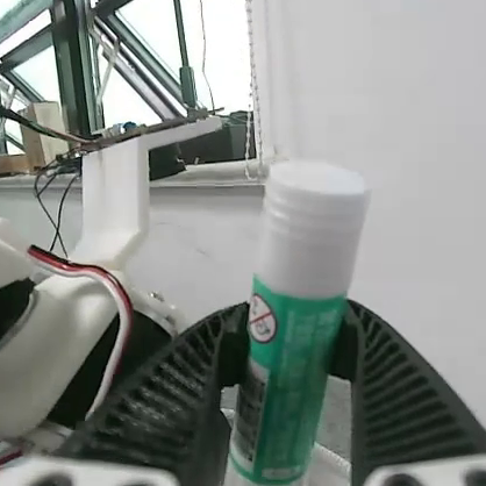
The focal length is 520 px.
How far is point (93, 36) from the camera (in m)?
1.468
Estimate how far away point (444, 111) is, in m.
0.491
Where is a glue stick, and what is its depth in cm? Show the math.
Pixel: (283, 381)
Edge pixels: (248, 320), (336, 332)
Apparent span = √((336 − 248)² + (332 − 320)²) = 89 px
True span ≈ 2.0 cm
Depth = focal length × true span ÷ apparent span = 520 × 2.0 ÷ 89 = 11.7 cm
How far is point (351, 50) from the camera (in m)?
0.560
